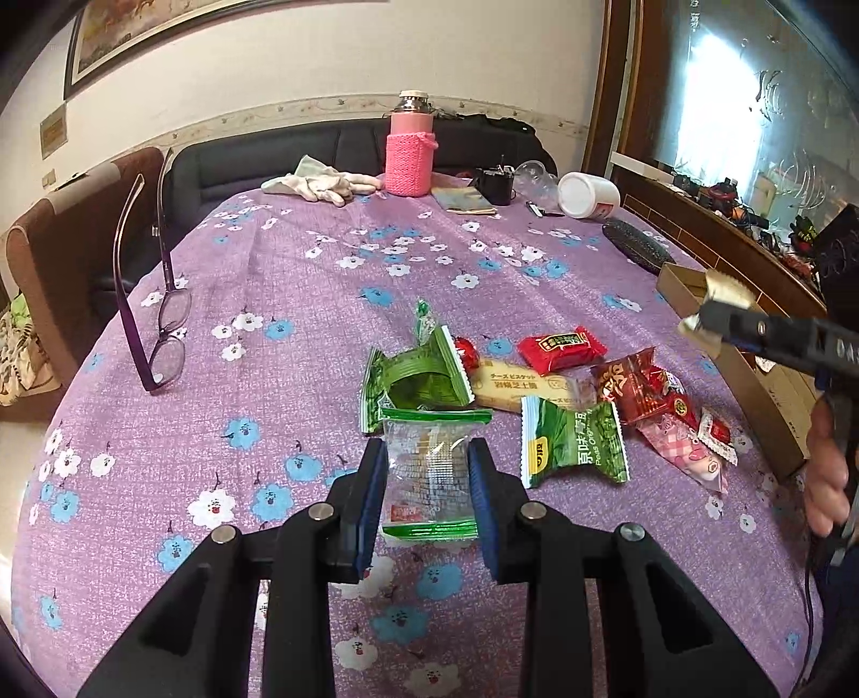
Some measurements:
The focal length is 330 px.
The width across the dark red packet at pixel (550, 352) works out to 0.024 m.
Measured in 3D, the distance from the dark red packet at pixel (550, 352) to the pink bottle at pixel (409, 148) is 0.414 m.
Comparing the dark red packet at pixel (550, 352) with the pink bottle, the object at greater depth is the pink bottle.
